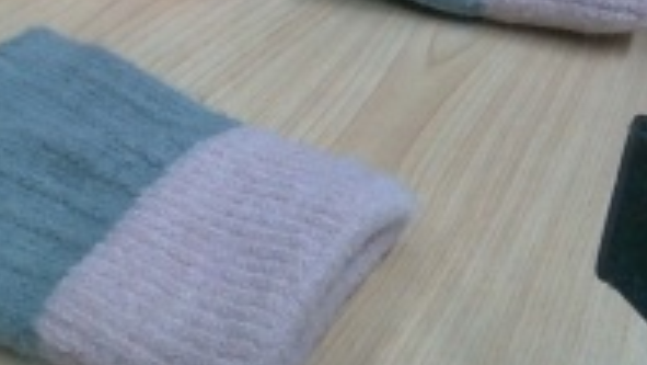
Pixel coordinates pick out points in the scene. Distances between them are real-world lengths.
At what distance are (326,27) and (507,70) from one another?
0.212ft

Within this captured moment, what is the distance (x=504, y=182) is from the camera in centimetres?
20.8

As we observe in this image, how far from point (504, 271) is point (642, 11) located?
5.07 inches

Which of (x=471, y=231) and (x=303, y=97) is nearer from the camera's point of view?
(x=471, y=231)

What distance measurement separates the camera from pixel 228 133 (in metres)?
0.19

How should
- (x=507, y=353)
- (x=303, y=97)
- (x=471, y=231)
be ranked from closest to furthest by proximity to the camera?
(x=507, y=353) → (x=471, y=231) → (x=303, y=97)

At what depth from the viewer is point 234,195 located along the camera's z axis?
0.546ft

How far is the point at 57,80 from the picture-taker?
0.21m

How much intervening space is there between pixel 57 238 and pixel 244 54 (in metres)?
0.11

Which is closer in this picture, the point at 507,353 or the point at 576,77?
the point at 507,353

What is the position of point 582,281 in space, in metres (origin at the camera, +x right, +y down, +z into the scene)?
(0.059, 0.022, 0.182)

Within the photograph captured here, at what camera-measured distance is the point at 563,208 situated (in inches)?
7.91

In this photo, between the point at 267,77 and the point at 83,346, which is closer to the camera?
the point at 83,346

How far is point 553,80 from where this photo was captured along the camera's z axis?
0.810 ft

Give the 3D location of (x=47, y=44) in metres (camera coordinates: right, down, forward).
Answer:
(-0.093, -0.046, 0.227)

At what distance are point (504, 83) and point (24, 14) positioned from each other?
0.18 metres

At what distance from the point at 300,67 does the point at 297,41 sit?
0.057 feet

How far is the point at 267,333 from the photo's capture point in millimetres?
139

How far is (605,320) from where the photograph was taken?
0.17 meters

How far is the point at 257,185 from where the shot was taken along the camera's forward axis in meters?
0.17

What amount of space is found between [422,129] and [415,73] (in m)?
0.03

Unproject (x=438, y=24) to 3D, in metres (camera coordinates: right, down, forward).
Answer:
(0.042, -0.059, 0.273)

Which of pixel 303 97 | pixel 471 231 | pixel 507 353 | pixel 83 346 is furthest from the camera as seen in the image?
pixel 303 97
